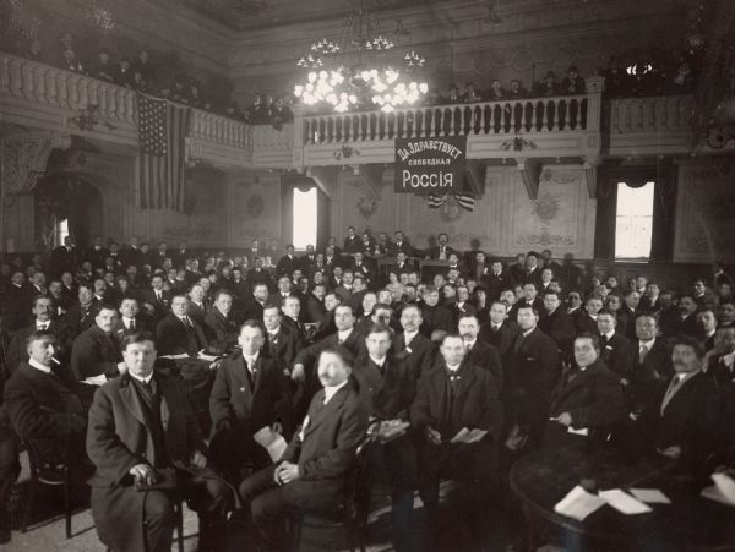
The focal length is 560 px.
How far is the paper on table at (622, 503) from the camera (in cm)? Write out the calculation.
Edges: (598, 492), (652, 510)
Physical span: about 30.6 cm
Span in the image = sqrt((652 - 598)^2 + (510 - 492)^2) = 57 px
Distance = focal length * physical span / span in the image = 560 * 30.6 / 57 = 300.6 cm
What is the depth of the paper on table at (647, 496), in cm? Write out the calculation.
Edges: (629, 490), (670, 502)
Physical span: about 24.0 cm
Span in the image = sqrt((670 - 629)^2 + (502 - 490)^2) = 43 px
Distance = focal length * physical span / span in the image = 560 * 24.0 / 43 = 312.6 cm
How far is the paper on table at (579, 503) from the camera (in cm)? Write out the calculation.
Edges: (553, 509), (605, 503)
Physical span: about 28.5 cm
Span in the image = sqrt((605 - 553)^2 + (509 - 503)^2) = 52 px
Distance = focal length * physical span / span in the image = 560 * 28.5 / 52 = 306.9 cm
